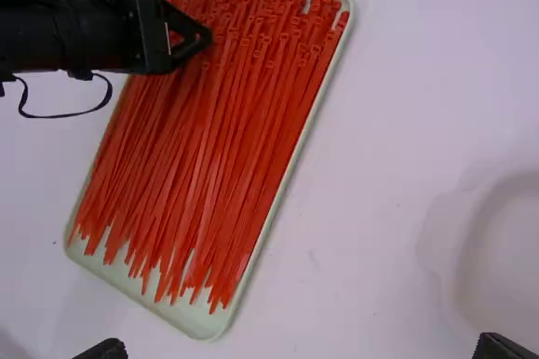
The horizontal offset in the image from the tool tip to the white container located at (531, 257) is 0.171m right.
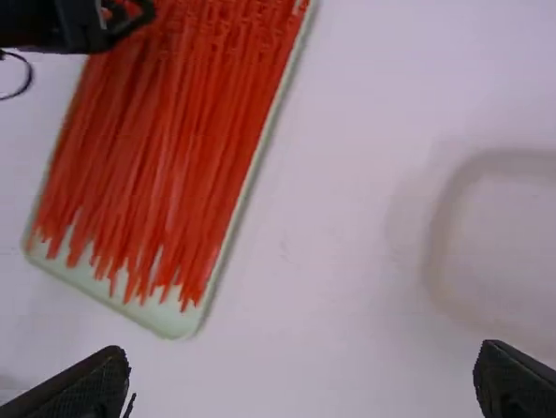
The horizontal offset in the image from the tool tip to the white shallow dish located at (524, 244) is 0.163m right.
